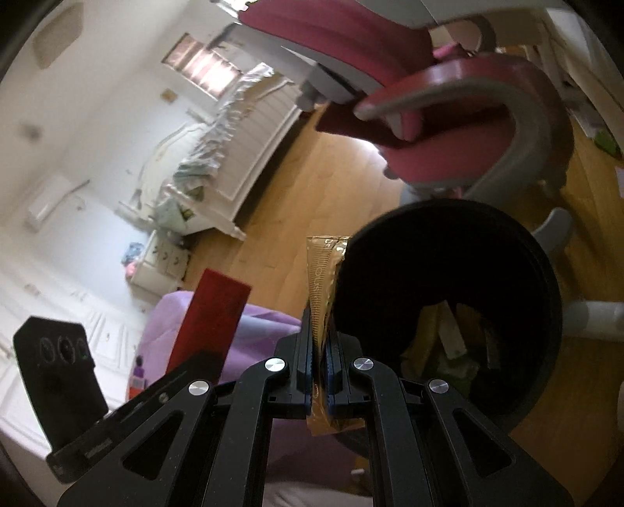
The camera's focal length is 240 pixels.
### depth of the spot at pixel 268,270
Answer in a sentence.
The spot at pixel 268,270 has a depth from the camera of 135.8 centimetres.

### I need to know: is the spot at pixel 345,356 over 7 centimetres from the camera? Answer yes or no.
Yes

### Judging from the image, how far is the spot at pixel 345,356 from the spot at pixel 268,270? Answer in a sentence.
The straight-line distance between the spot at pixel 345,356 and the spot at pixel 268,270 is 129.5 centimetres.

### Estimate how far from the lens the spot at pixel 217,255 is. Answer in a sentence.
Along the camera's viewing axis, the spot at pixel 217,255 is 201.6 centimetres out.

